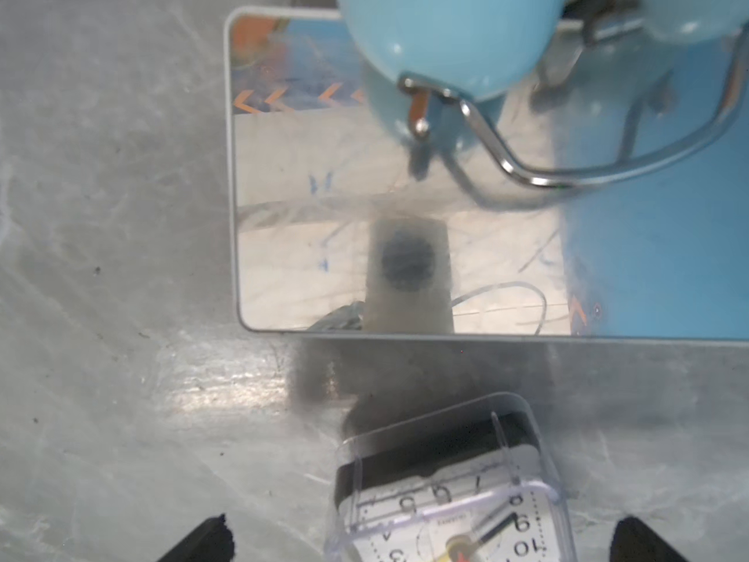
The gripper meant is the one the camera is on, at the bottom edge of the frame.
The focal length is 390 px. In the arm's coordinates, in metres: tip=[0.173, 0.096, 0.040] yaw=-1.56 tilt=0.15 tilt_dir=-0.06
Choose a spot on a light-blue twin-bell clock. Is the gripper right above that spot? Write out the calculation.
Light-blue twin-bell clock: pixel (449, 32)
Going straight down, the gripper lands at: (424, 518)
Error right in the image ≈ 0.003 m
Error up in the image ≈ 0.095 m
Image right, in the arm's axes = (cos(yaw), sin(yaw)) = (cos(-1.56), sin(-1.56)) = (0.011, -1.000)
Image up, in the arm's axes = (-sin(yaw), cos(yaw)) = (1.000, 0.011)
Move = error right * image right + error up * image up = 0.003 * (0.011, -1.000) + 0.095 * (1.000, 0.011) = (0.095, -0.002) m
Goal = tip + move = (0.173, 0.096) + (0.095, -0.002) = (0.268, 0.094) m
Distance to move = sqrt(0.095^2 + (-0.002)^2) = 0.095 m
Lined up (within 0.02 m)? 0.095 >= 0.02, so no
